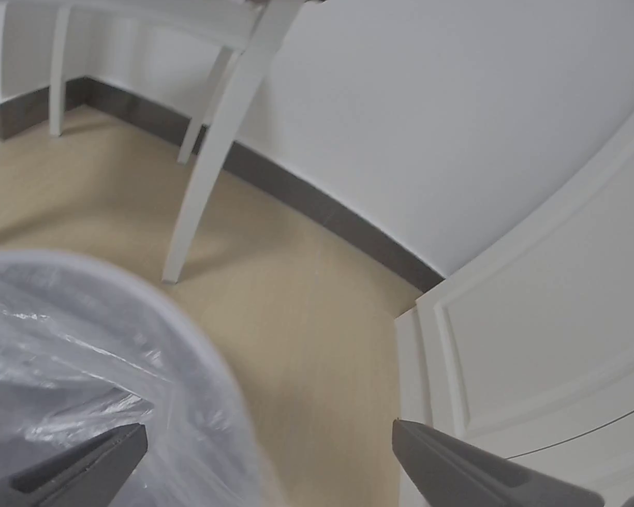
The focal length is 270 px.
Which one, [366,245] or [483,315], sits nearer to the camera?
[483,315]

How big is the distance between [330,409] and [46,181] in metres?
0.693

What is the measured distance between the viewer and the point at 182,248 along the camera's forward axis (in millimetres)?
348

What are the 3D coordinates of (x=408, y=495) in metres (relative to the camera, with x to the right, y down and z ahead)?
(0.191, 0.426, 0.367)

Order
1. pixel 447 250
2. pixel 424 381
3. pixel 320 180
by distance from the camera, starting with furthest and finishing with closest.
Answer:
1. pixel 447 250
2. pixel 320 180
3. pixel 424 381

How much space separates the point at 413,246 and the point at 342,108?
448mm

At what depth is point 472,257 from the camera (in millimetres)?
830

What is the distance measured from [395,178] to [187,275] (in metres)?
0.561

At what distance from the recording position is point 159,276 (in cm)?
38.9

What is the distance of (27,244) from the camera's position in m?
0.269

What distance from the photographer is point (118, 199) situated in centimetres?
43.2

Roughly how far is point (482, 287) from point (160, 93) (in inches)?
34.08

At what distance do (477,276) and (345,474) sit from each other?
0.461 meters

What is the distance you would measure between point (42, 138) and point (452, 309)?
1007 mm

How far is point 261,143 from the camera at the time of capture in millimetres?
659

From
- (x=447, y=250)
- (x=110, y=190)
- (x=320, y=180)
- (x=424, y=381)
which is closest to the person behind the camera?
(x=110, y=190)

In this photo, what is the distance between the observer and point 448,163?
0.663m

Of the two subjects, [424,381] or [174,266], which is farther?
[424,381]

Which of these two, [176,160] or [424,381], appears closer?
[424,381]

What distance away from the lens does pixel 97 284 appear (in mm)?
118

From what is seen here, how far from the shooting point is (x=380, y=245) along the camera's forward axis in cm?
83.6

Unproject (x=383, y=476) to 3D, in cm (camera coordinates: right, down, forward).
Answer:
(14.3, 39.9, 39.3)

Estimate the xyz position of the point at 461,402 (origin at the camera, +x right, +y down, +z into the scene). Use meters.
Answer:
(0.268, 0.249, 0.412)
